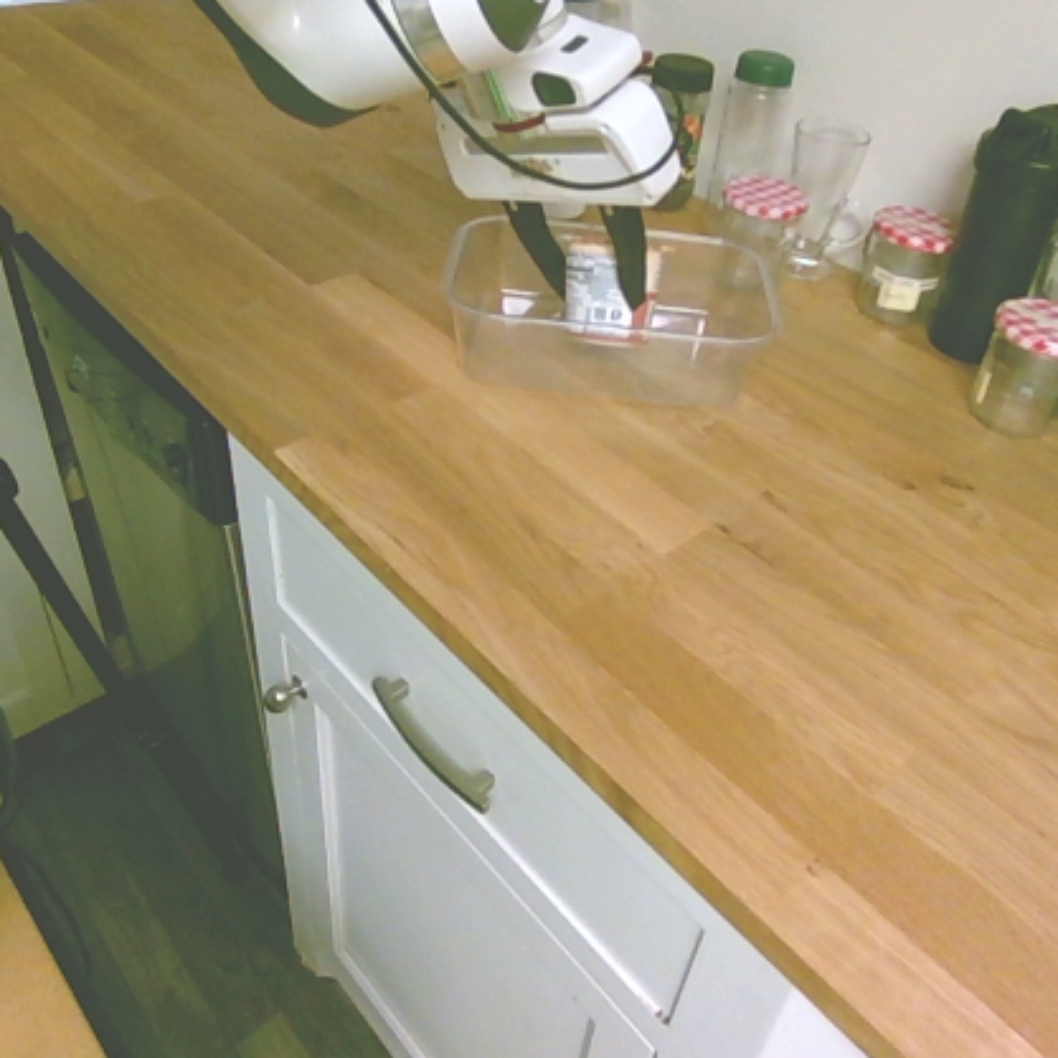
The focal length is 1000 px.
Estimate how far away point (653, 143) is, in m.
0.65
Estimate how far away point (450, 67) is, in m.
0.57
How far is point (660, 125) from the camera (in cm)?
65.4
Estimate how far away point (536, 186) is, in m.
0.73
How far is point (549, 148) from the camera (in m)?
0.69
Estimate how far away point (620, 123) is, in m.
0.63
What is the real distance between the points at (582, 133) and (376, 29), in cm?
17.0
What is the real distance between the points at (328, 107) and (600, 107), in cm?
16.7
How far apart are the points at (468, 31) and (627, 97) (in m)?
0.13
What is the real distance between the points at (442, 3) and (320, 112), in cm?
10.8
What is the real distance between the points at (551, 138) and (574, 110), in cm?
5.0
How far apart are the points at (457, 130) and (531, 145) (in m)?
0.07
